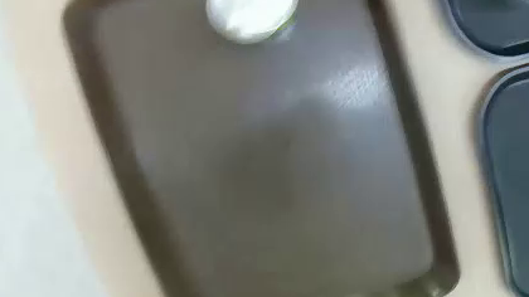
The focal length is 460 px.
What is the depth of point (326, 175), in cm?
42.1
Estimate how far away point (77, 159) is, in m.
0.412
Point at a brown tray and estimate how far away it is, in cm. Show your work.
Pixel: (273, 166)
Edge pixels: (119, 185), (410, 84)
Apparent size = sqrt((410 - 119)**2 + (185 - 84)**2) = 308 px
True size ~ 28.4 cm
Depth = focal length * true size / apparent size = 460 * 28.4 / 308 = 42.4 cm
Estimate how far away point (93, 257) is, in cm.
44.3
